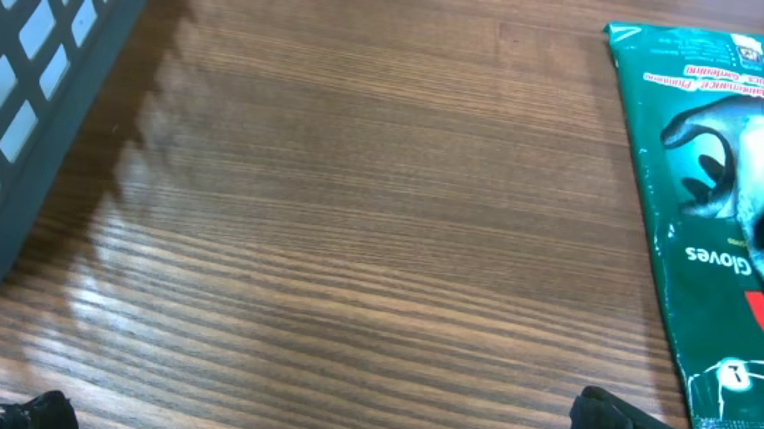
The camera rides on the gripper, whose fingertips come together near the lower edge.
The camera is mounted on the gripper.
Along the gripper's own axes, the packet at [701, 76] is offset from the fingertips by 24.3 centimeters to the right, 4.7 centimeters up and 25.0 centimeters forward.
